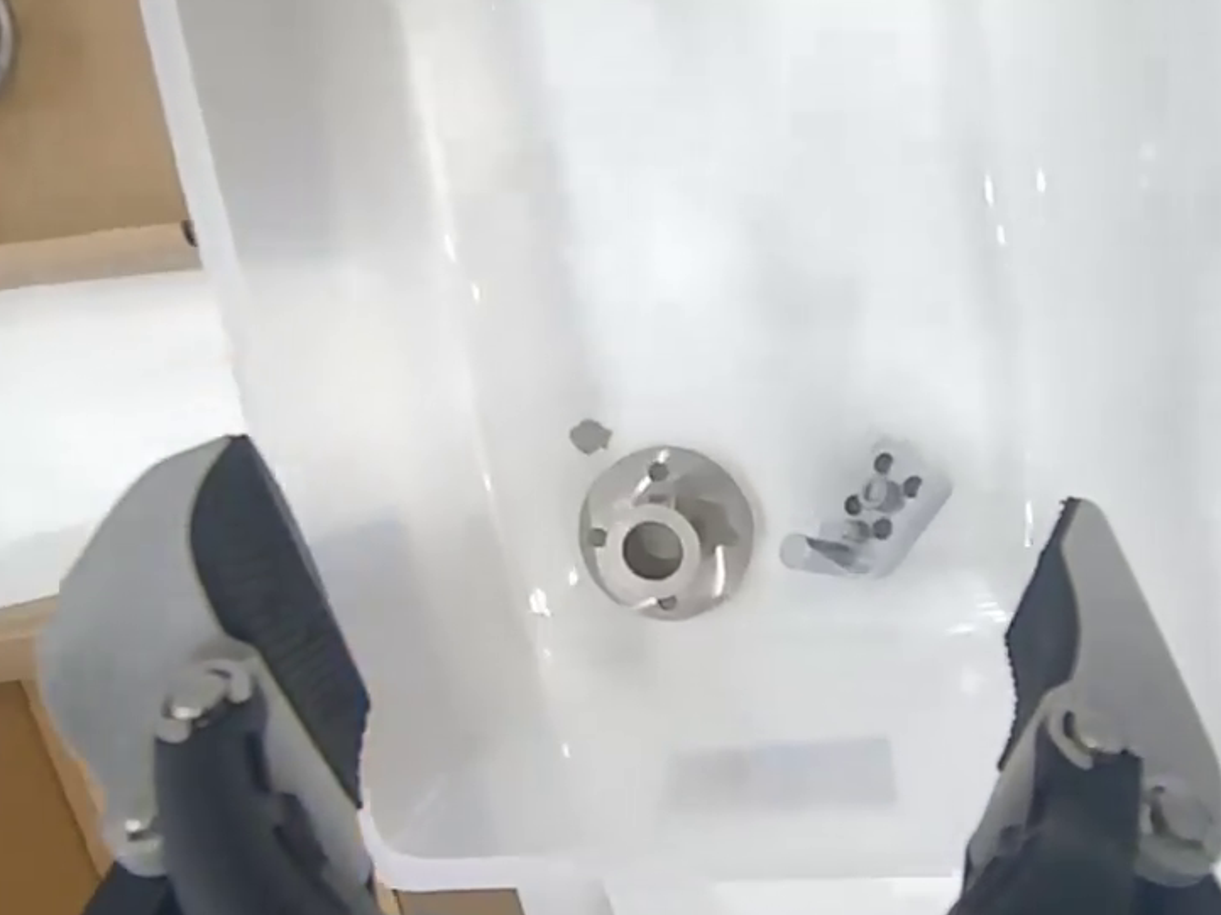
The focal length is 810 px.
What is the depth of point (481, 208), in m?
0.25
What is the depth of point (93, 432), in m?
0.29
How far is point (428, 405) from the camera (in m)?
0.26
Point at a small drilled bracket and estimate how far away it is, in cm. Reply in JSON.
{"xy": [868, 528], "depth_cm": 24.3}
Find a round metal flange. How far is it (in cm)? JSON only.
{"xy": [662, 553], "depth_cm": 25.1}
